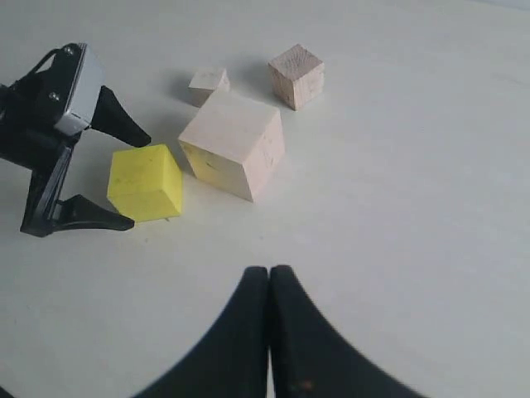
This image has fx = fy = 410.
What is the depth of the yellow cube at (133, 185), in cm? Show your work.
Physical size ≈ 8.3 cm
Edges: (107, 189), (181, 178)
Size in the image = √((181 − 107)² + (189 − 178)²) = 75 px
Depth = focal length × physical size ÷ size in the image = 410 × 8.3 ÷ 75 = 45.4 cm
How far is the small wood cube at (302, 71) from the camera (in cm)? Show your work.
Physical size ≈ 7.1 cm
Edges: (275, 92), (319, 59)
Size in the image = √((319 − 275)² + (92 − 59)²) = 55 px
Depth = focal length × physical size ÷ size in the image = 410 × 7.1 ÷ 55 = 52.9 cm
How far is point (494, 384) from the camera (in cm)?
33.5
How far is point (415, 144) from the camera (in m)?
0.474
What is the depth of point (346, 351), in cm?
7.4
